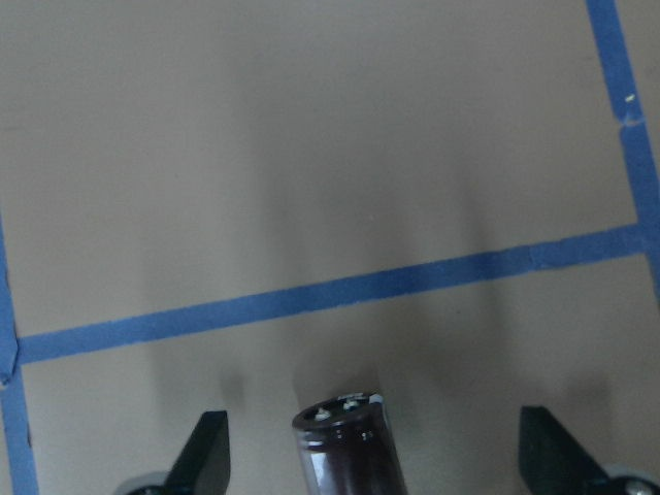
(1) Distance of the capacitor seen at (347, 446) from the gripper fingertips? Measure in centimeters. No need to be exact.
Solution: 2
